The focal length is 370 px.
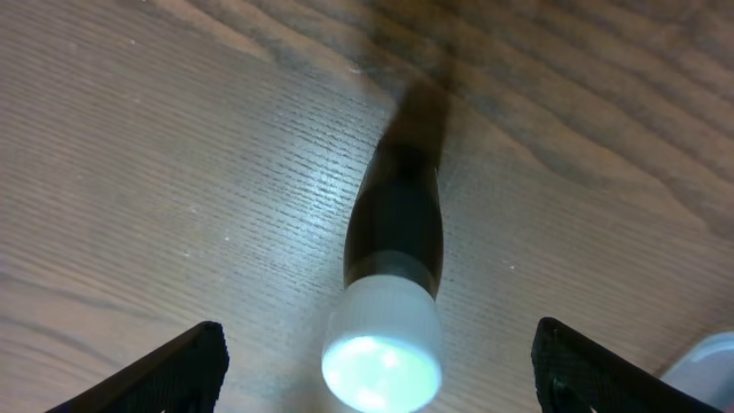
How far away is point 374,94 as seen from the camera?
0.17 metres

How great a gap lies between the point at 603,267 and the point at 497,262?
0.06 m

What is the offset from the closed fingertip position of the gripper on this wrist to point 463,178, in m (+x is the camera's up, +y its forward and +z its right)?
(0.048, 0.085, 0.046)

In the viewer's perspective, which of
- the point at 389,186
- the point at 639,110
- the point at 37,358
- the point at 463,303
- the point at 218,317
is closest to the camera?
the point at 389,186

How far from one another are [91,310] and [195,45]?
196mm

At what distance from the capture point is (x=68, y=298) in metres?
0.24

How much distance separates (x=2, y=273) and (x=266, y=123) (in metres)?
0.22

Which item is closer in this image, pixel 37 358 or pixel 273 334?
pixel 273 334

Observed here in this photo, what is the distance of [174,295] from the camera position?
233 mm

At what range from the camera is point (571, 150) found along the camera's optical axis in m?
0.17

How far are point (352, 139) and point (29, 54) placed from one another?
0.16 m

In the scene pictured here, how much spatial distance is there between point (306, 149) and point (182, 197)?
3.02 inches

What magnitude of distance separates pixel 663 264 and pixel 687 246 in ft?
0.04

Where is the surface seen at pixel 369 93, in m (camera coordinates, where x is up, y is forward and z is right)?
(0.051, 0.167, 0.000)

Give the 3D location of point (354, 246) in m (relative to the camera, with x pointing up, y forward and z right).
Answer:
(-0.012, 0.117, -0.005)

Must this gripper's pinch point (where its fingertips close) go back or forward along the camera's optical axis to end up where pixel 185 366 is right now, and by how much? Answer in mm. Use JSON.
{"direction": "back", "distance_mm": 18}

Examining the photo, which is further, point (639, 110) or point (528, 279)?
point (528, 279)

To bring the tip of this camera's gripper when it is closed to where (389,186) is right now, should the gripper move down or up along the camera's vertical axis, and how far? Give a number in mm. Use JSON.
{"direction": "up", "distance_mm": 41}

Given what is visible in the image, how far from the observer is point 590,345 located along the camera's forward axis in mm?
75

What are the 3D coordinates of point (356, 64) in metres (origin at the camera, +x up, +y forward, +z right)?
(0.062, 0.163, -0.006)

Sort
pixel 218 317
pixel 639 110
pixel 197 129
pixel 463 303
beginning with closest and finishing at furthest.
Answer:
1. pixel 639 110
2. pixel 197 129
3. pixel 463 303
4. pixel 218 317

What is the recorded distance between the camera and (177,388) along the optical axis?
0.07 meters

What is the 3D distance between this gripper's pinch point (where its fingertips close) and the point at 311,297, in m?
0.13

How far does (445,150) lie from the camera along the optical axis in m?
0.17

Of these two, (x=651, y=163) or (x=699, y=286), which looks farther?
(x=699, y=286)

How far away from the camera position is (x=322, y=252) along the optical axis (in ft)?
0.68

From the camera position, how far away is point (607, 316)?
206mm
